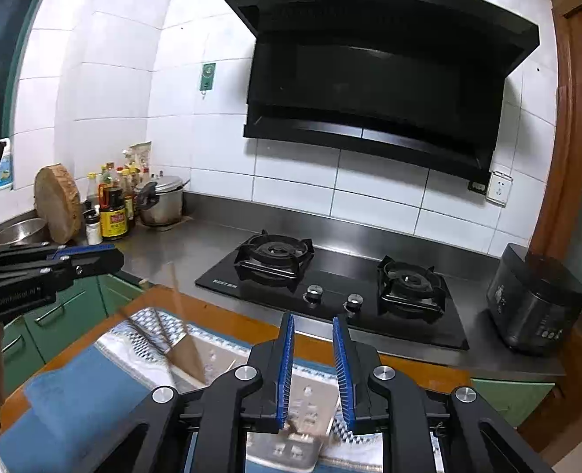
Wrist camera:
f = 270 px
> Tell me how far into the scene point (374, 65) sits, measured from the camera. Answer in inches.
28.5 inches
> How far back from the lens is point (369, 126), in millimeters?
839 millimeters
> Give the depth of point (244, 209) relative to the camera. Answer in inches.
43.2 inches
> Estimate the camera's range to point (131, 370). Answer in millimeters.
368 millimeters
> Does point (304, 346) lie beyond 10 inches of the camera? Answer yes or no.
Yes
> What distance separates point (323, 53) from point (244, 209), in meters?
0.676 meters
